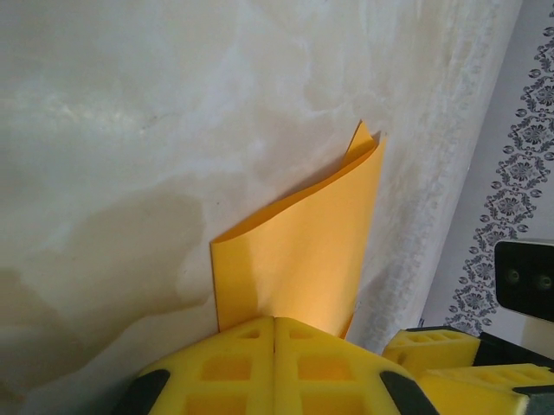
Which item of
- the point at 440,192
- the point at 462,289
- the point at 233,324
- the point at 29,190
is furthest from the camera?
the point at 462,289

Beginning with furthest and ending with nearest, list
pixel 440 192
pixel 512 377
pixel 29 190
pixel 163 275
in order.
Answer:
pixel 440 192 → pixel 512 377 → pixel 163 275 → pixel 29 190

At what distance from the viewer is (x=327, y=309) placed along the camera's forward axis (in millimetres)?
142

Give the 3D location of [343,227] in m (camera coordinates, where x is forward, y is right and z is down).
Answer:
(0.128, 0.027, 0.007)

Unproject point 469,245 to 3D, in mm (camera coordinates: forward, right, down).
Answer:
(595, 349, 61)

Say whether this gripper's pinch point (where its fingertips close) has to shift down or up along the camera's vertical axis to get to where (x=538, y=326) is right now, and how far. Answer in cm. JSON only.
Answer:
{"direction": "down", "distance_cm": 3.0}

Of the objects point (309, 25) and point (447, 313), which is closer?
point (309, 25)

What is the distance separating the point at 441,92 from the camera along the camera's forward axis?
0.678ft

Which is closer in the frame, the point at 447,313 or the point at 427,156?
the point at 427,156

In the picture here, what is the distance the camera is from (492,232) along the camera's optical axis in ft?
1.882

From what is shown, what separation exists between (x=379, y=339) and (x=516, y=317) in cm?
43.5

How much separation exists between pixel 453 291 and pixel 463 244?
9.1 cm

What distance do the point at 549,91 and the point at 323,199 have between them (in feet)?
1.985

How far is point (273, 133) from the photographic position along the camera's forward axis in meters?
0.077

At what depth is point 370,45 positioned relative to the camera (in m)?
0.105

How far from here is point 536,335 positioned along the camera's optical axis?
189 millimetres

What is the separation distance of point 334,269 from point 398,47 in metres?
0.087

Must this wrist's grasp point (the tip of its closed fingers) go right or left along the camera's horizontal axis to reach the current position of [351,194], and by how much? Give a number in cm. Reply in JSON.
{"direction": "right", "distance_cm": 2.8}

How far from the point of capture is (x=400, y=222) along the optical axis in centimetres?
21.8

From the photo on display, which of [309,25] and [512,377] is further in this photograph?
[512,377]

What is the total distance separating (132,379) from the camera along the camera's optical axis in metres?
0.063

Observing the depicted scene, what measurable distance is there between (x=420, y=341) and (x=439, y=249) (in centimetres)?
35.7

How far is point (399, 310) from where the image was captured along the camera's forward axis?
0.342 metres

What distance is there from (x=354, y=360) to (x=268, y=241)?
33mm

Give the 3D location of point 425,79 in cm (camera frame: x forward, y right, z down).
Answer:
(17.0, 7.8, -6.6)

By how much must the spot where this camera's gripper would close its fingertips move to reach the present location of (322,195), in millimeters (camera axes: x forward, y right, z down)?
(9, 15, -39)

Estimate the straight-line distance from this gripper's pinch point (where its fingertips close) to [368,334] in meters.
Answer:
0.169
